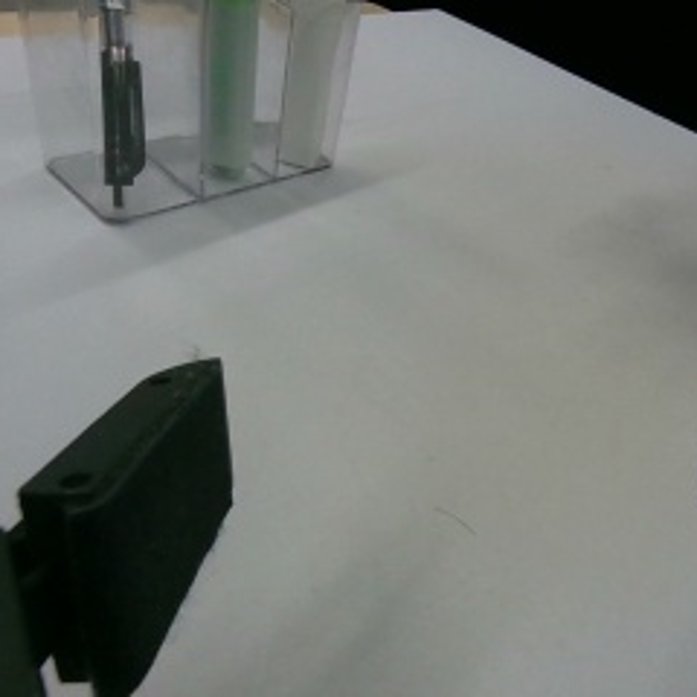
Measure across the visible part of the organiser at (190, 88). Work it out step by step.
Real span ~ 13.1 cm
Opposite edges: (36, 110), (341, 110)
Apparent span = 341 - 36 = 305 px
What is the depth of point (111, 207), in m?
0.25
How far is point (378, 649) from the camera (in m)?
0.16
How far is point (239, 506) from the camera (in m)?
0.18
